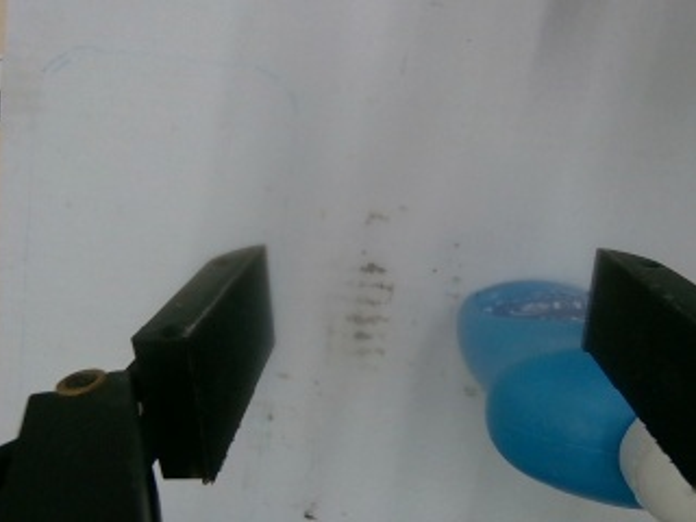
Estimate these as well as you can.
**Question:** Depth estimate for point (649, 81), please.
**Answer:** Approx. 27.2 cm

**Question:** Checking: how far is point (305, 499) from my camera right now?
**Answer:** Approx. 33.0 cm

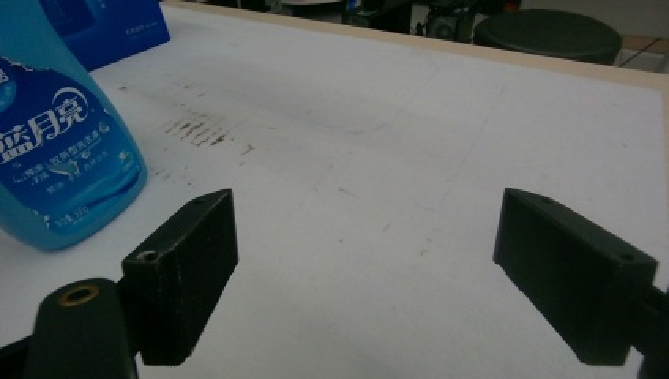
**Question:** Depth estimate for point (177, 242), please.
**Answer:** Approx. 6.9 cm

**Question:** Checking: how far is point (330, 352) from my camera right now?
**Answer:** Approx. 15.9 cm

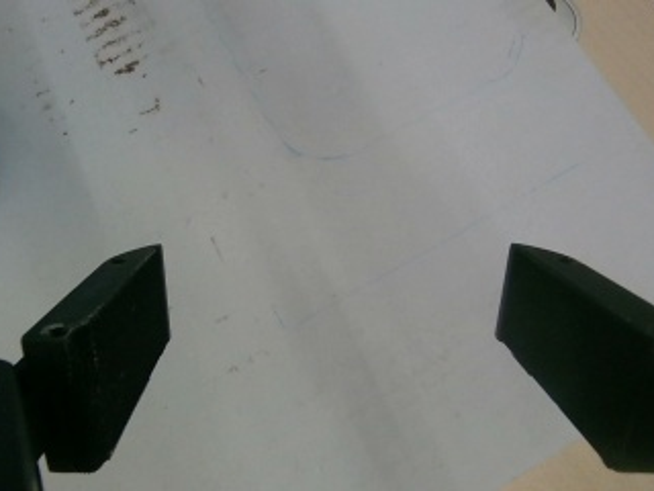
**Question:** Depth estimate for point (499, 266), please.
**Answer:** Approx. 26.1 cm

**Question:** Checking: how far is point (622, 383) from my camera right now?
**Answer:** Approx. 7.2 cm

